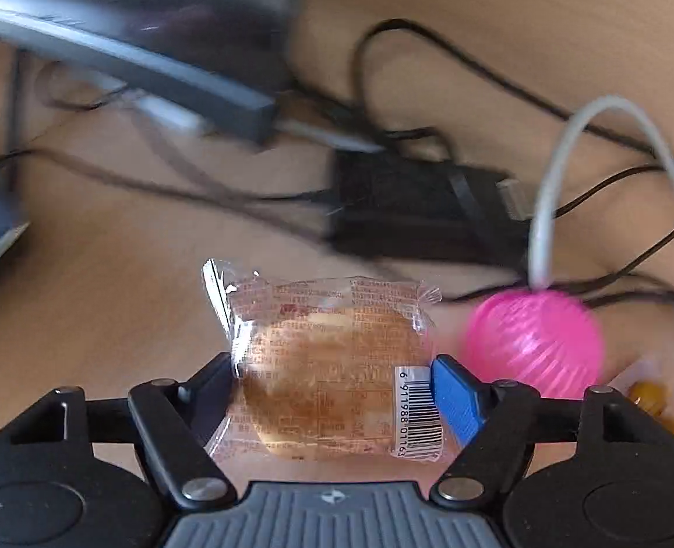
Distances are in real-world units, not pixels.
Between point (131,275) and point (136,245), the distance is 0.02 m.
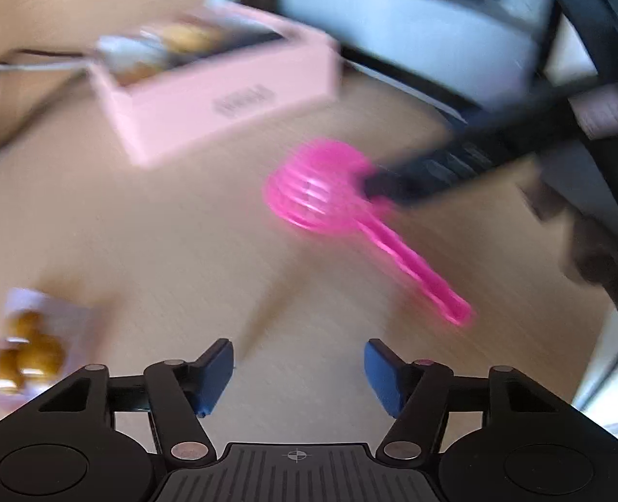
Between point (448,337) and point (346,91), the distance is 0.28 m.
